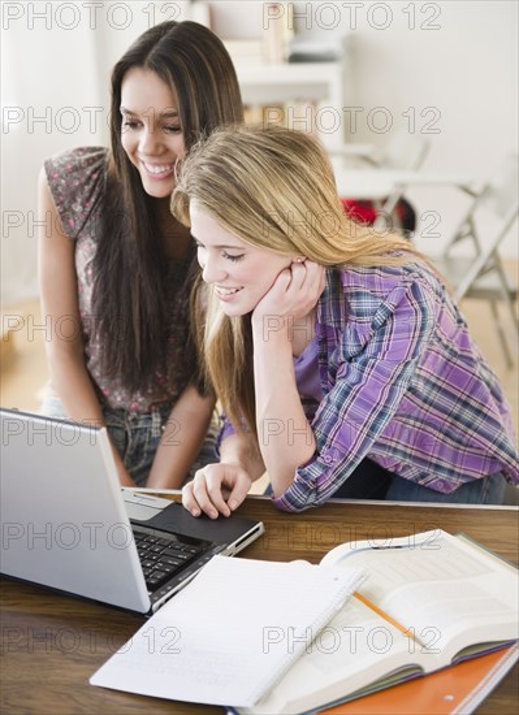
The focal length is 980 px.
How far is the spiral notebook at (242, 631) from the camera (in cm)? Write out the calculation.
Opposite edges: (90, 683), (360, 573)
Real size ≈ 29.3 cm
Size in the image = √((360 - 90)² + (683 - 573)²) = 292 px
Depth = focal length × real size / size in the image = 980 × 29.3 / 292 = 98.3 cm
